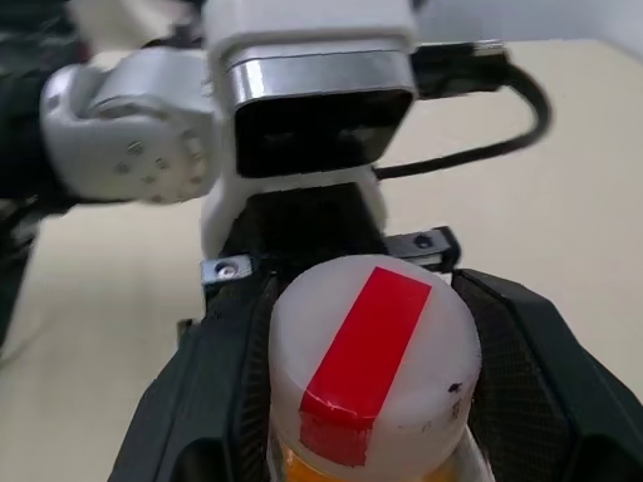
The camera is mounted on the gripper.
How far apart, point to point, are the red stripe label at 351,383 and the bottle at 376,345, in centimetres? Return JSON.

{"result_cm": 0.8}

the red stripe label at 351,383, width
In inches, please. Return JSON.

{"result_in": 0.5}

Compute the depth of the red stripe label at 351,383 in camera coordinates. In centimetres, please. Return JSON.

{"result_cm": 7.8}

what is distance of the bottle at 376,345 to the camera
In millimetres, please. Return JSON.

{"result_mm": 82}

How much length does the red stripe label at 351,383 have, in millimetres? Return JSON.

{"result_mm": 35}

